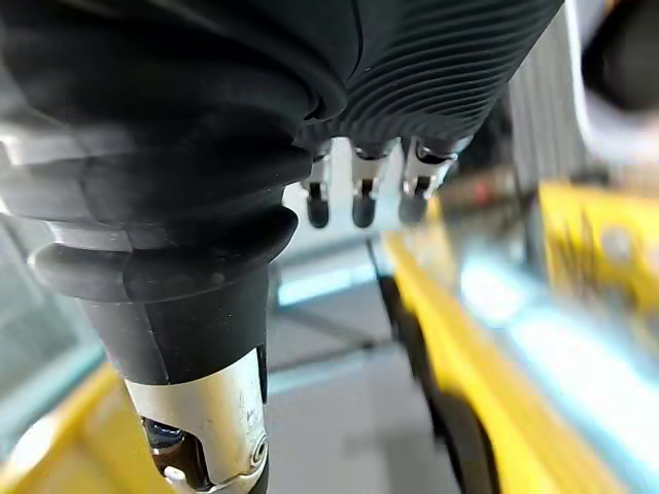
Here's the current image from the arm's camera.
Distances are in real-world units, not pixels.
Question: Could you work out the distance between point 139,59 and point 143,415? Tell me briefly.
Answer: That's roughly 7.8 centimeters.

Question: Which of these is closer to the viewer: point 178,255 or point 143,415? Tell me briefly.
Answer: Point 178,255 is closer.

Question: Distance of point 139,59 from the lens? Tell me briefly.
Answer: 3.8 centimeters from the camera.

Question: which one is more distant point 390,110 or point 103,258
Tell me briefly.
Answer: My answer is point 390,110.

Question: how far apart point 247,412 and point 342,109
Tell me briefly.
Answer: It comes to 8.3 centimeters.

